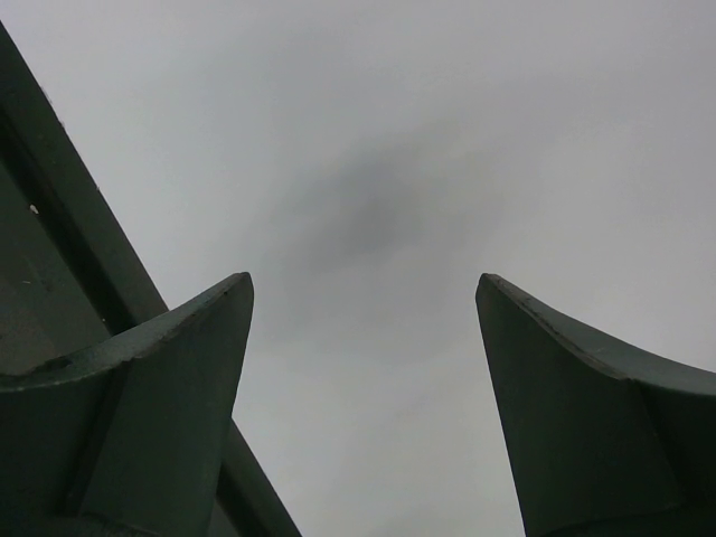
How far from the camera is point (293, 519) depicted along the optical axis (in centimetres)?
29.1

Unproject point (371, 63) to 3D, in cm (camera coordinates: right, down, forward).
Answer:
(0.6, -13.9, 28.7)

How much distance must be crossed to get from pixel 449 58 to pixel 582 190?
130 millimetres

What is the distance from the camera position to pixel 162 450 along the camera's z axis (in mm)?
92

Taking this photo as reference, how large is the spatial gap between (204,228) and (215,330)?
0.569 ft

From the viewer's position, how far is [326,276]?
0.29 meters

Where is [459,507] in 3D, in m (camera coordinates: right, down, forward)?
(0.067, 0.159, 0.307)

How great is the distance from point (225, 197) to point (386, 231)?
4.11 inches

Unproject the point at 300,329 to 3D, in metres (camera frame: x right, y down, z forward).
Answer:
(-0.040, 0.034, 0.287)

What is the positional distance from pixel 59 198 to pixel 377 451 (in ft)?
0.83

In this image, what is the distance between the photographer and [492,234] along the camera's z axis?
11.95 inches

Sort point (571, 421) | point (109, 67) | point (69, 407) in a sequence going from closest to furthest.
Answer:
point (69, 407) → point (571, 421) → point (109, 67)

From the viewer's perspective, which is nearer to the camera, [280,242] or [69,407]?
[69,407]

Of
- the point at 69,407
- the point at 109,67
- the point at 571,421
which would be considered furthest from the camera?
the point at 109,67

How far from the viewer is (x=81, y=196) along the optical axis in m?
0.26

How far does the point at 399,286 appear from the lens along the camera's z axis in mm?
295

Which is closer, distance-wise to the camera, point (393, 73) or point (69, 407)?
point (69, 407)

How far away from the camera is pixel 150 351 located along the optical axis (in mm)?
86

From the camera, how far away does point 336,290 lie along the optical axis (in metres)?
0.29

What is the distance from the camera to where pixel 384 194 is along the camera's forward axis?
0.957 feet

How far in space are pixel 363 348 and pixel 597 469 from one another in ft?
0.70

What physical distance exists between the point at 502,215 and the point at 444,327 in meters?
0.09
